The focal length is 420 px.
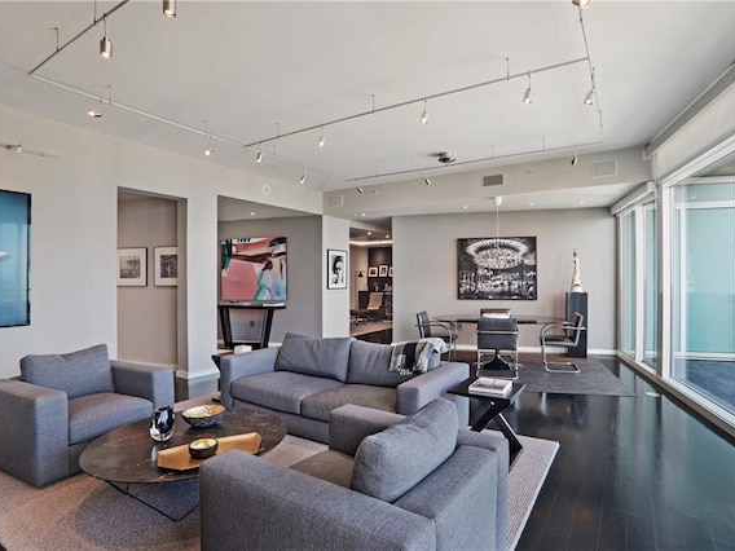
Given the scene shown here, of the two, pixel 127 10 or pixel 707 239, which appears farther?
pixel 707 239

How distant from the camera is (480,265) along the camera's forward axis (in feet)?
27.5

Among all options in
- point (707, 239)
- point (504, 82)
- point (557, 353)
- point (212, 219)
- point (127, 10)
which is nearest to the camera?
point (127, 10)

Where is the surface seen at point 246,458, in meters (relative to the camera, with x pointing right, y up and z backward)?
(-0.49, -0.75, -1.74)

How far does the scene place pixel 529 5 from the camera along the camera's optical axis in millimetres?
2639

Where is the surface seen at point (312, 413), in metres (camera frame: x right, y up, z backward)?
(-0.45, -1.15, -3.50)

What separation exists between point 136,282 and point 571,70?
22.5 feet

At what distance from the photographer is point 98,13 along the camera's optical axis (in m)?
2.81

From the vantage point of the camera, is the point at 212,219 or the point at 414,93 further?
the point at 212,219

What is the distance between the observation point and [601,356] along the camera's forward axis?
24.4 feet

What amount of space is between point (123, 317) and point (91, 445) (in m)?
5.10

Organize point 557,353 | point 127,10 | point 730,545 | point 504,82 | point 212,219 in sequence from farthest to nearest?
1. point 557,353
2. point 212,219
3. point 504,82
4. point 127,10
5. point 730,545

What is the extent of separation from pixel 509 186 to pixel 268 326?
199 inches

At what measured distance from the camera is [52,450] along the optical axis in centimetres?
287

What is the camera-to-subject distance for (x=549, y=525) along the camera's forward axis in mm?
2335

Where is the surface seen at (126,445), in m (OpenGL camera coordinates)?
(-1.49, -1.06, -2.66)

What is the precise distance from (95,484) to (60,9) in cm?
314

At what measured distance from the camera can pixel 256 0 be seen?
104 inches

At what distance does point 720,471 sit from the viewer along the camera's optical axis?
9.68ft

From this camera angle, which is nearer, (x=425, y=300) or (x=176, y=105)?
(x=176, y=105)

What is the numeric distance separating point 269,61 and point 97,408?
2991 mm

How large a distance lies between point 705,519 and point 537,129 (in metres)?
4.05

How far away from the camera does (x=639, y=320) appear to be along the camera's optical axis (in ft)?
21.3
